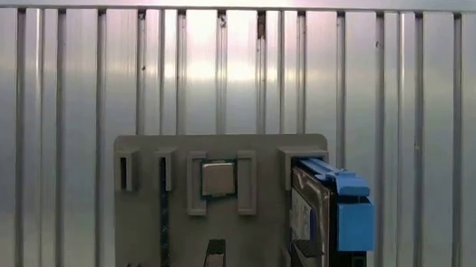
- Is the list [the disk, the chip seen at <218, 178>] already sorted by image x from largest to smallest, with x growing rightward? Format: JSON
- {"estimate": "yes"}
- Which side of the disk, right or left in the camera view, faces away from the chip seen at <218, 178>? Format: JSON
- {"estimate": "right"}
